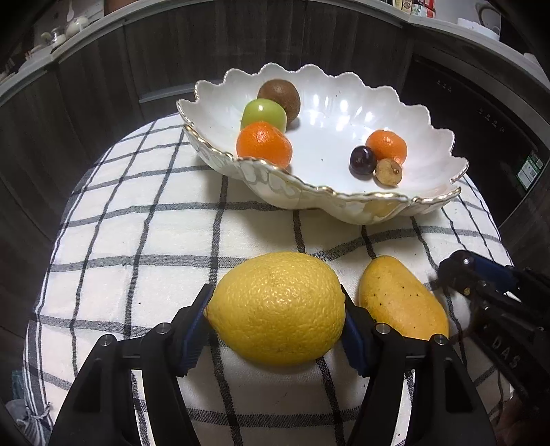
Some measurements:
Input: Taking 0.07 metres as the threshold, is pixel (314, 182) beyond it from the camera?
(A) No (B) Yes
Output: (B) Yes
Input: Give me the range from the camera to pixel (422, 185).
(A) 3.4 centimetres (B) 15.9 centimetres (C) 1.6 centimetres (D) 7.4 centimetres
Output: (B) 15.9 centimetres
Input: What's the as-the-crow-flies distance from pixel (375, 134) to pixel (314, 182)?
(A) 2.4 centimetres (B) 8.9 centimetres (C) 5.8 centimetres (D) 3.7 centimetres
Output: (B) 8.9 centimetres
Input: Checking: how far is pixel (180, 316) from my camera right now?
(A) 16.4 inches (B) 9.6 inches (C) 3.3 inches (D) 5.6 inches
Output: (C) 3.3 inches
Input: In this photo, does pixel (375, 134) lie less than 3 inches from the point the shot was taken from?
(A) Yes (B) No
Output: (B) No
